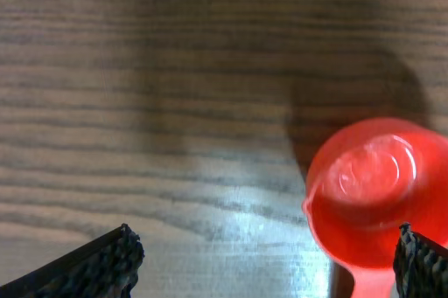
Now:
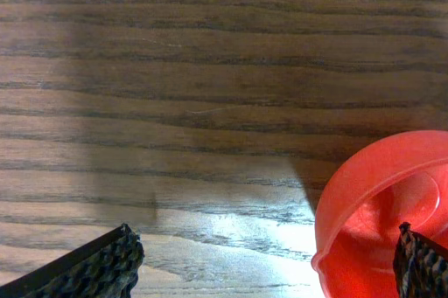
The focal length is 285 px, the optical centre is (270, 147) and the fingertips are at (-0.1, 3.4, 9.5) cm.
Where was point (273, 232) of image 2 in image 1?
[275, 200]
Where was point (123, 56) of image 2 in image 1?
[171, 69]
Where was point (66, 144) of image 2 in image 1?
[124, 132]
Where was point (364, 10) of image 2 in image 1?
[339, 37]
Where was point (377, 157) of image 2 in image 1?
[348, 138]
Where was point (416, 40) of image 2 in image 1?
[376, 58]
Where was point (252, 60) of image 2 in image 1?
[261, 72]
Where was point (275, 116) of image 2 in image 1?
[276, 111]
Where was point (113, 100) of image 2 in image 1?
[161, 100]
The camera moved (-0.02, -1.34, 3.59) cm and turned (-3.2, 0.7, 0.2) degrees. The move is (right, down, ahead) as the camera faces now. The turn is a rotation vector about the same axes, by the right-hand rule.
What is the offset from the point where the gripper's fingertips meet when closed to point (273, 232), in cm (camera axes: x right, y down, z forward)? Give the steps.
Match in image 1: (275, 200)
Lens distortion: small
Without the rotation = (275, 200) rotated by (3.2, -0.7, -0.2) degrees = (272, 184)
Disparity in y = 184 − 232 = -48 px
Pixels from centre = 184 − 147 = 37 px
Depth = (focal length × move down − pixels from centre × move ahead) ÷ disparity = (285 × (-1.34) − 37 × 3.59) ÷ (-48) = (-381.9 − 132.83) ÷ (-48) = -514.73 ÷ (-48) = 10.7 cm
Right of the camera = (x − centre x) × depth ÷ focal length = (273 − 270) × 10.7 ÷ 285 = 0.1 cm
Down from the camera = (y − centre y) × depth ÷ focal length = (232 − 147) × 10.7 ÷ 285 = 3.2 cm
From the fingertips = (right, down, depth) − fingertips = (0.1, 3.2, 10.7) − (-0.1, 3.4, 9.5) = (0.2, -0.2, 1.2) cm
Is that point where the fingertips would close? maybe
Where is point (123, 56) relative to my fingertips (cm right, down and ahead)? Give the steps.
Match in image 1: (171, 69)
Lens distortion: small
Without the rotation = (171, 69) rotated by (3.2, -0.7, -0.2) degrees = (165, 52)
Disparity in x = 165 − 123 = 42 px
Pixels from centre = 165 − 270 = -105 px
Depth = (focal length × move right − pixels from centre × move ahead) ÷ disparity = (285 × (-0.02) − (-105) × 3.59) ÷ 42 = (-5.7 − (-376.95)) ÷ 42 = 371.25 ÷ 42 = 8.8 cm
Right of the camera = (x − centre x) × depth ÷ focal length = (123 − 270) × 8.8 ÷ 285 = -4.5 cm
Down from the camera = (y − centre y) × depth ÷ focal length = (56 − 147) × 8.8 ÷ 285 = -2.8 cm
From the fingertips = (right, down, depth) − fingertips = (-4.5, -2.8, 8.8) − (-0.1, 3.4, 9.5) = (-4.4, -6.2, -0.7) cm
Is that point where the fingertips would close? no
